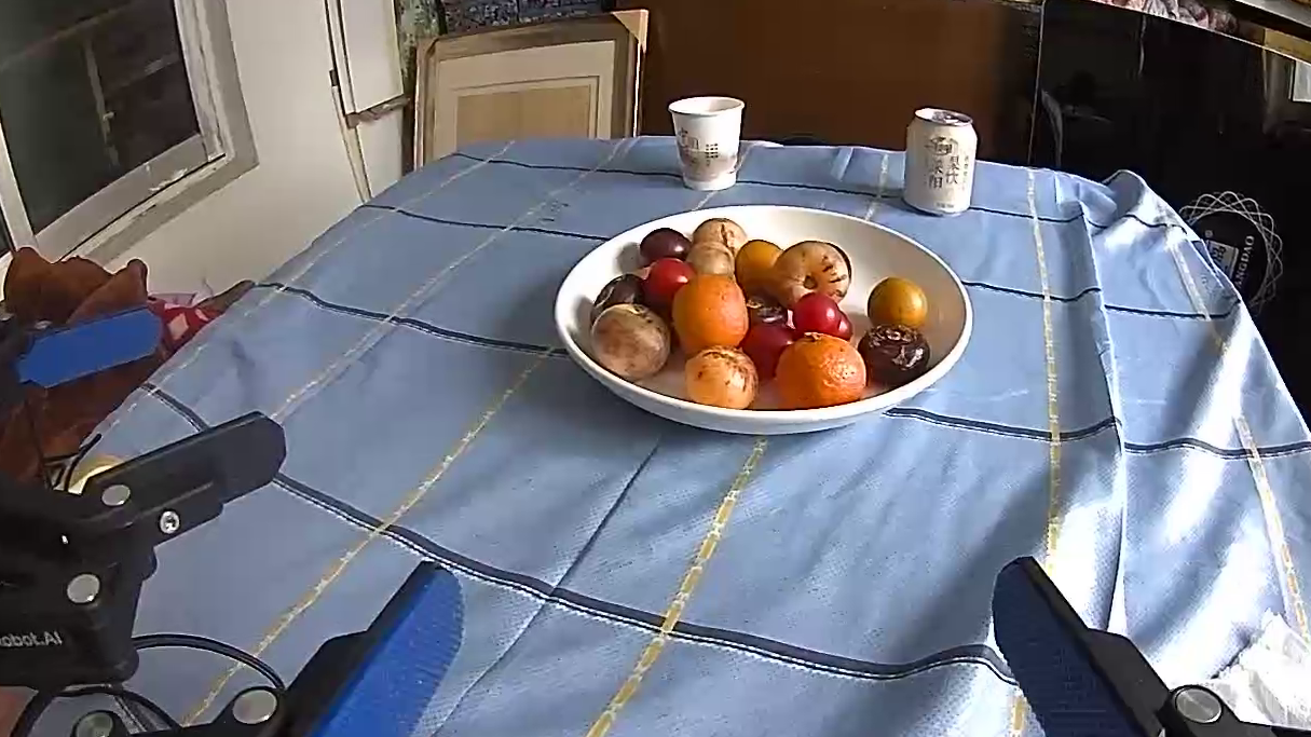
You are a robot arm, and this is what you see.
Q1. If you crop this photo a little at a time from the bottom edge, which of the orange @ column 819, row 371 or the paper cup gets cut off first?
A1. The orange.

Q2. Consider two claims. First: the paper cup is farther from the lens than the dark brown fruit @ column 897, row 352. Second: the dark brown fruit @ column 897, row 352 is farther from the lens than the paper cup. Which one is correct, the first claim or the second claim?
A2. The first claim.

